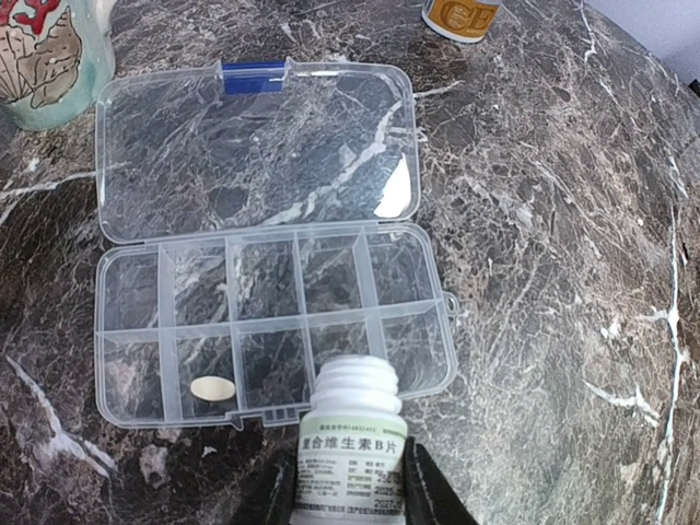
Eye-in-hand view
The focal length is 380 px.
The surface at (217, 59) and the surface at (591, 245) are 9.4 in apart.
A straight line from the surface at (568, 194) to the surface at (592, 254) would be 1.5 in long.
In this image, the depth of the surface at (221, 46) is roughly 7.6 in.
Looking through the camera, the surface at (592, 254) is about 7.0 in away.
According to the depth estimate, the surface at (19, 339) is 4.7 in from the camera.
